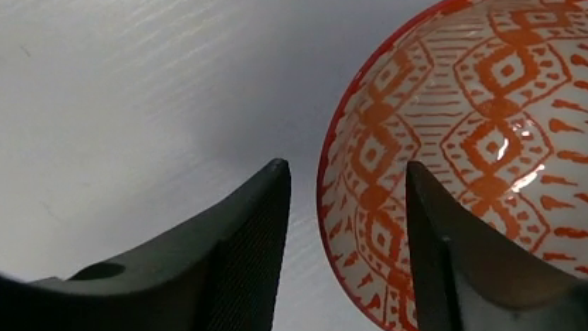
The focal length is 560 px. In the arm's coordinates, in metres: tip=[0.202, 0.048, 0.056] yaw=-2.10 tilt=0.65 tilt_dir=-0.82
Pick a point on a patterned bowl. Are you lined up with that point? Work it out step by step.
Patterned bowl: at (534, 92)
Where the gripper would land if lowered vertically: (321, 118)
Offset right in the image ≈ 0.072 m
Offset up in the image ≈ 0.011 m
Image right, in the arm's axes = (cos(yaw), sin(yaw)) = (cos(-2.10), sin(-2.10)) = (-0.505, -0.863)
Image up, in the arm's axes = (-sin(yaw), cos(yaw)) = (0.863, -0.505)
Move = offset right × image right + offset up × image up = 0.072 × (-0.505, -0.863) + 0.011 × (0.863, -0.505) = (-0.027, -0.068) m
Goal = tip + move = (0.202, 0.048) + (-0.027, -0.068) = (0.175, -0.020) m
Length of the move = √((-0.027)² + (-0.068)²) = 0.073 m
Lined up (within 0.02 m)? 0.073 ≥ 0.02, so no
